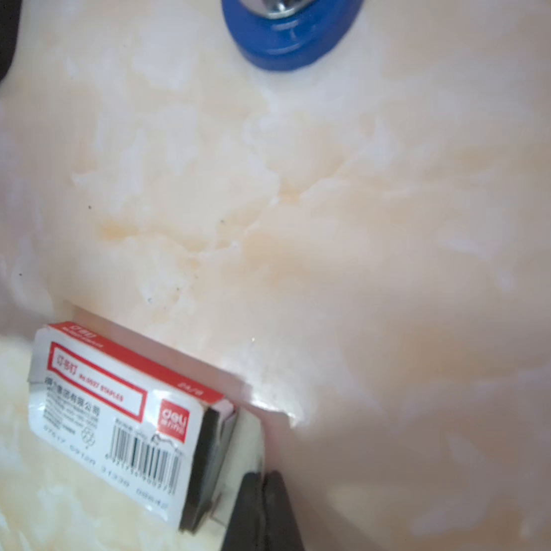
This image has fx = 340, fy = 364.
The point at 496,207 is 0 cm above the table.
